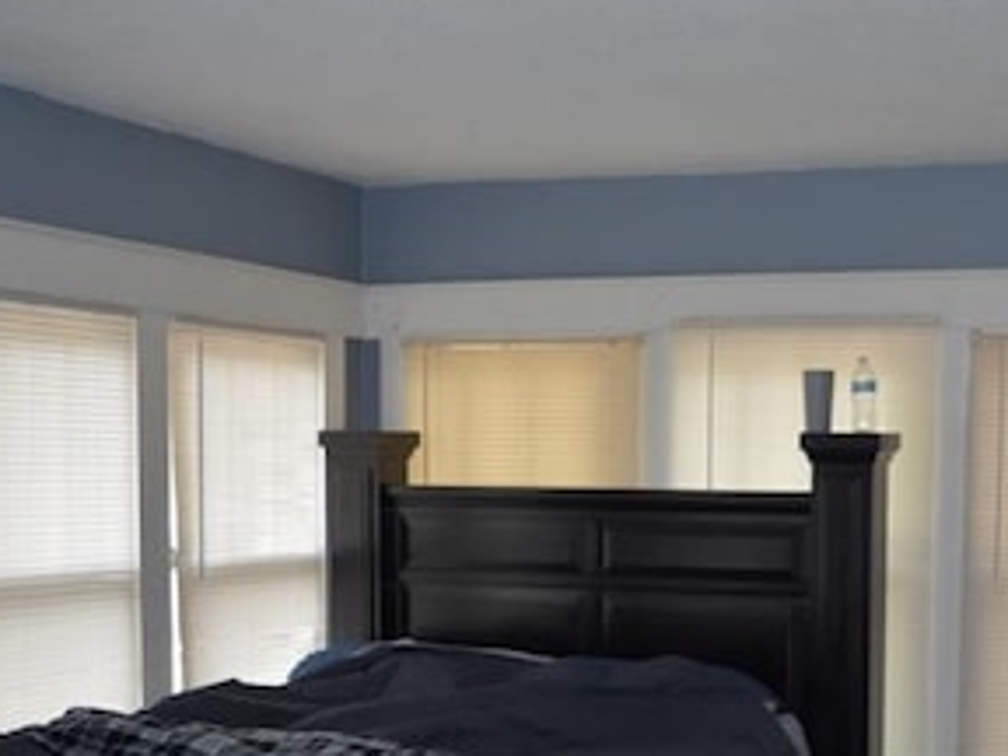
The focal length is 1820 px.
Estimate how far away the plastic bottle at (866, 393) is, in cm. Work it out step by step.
Edges: (864, 354), (865, 432)
True size ~ 21.8 cm
Size in pixels = sqrt((865 - 864)**2 + (432 - 354)**2) = 78 px
Depth = focal length * true size / size in pixels = 1820 * 21.8 / 78 = 508.7 cm
